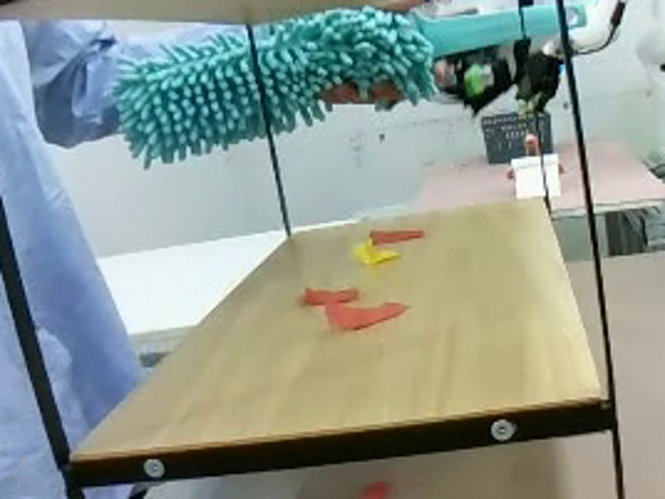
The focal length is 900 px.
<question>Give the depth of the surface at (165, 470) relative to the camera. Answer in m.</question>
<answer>0.319 m</answer>
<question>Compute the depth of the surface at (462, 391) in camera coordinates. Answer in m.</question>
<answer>0.318 m</answer>
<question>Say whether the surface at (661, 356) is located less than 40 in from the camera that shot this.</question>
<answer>Yes</answer>
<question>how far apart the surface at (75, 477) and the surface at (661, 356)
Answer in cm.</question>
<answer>55.1 cm</answer>
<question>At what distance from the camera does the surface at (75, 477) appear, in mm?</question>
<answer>326 mm</answer>
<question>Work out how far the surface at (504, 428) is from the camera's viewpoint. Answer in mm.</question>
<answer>294 mm</answer>
